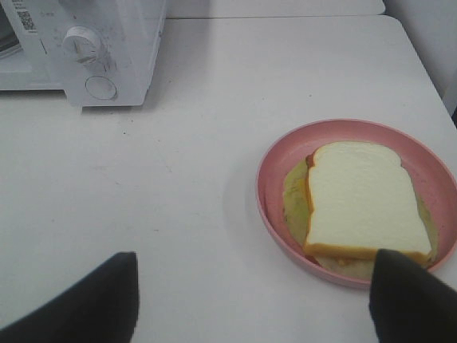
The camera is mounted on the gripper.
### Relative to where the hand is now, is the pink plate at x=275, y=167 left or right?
right

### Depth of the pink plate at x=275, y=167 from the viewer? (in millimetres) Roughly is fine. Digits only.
443

